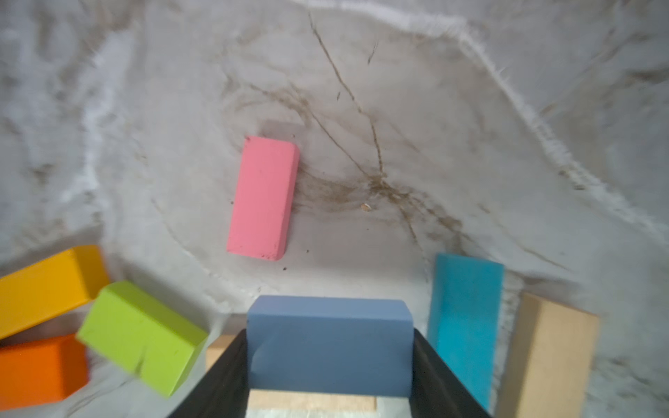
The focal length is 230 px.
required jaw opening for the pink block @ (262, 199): 3.1 centimeters
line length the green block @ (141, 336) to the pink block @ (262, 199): 9.4 centimeters
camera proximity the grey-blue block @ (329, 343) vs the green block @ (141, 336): the grey-blue block
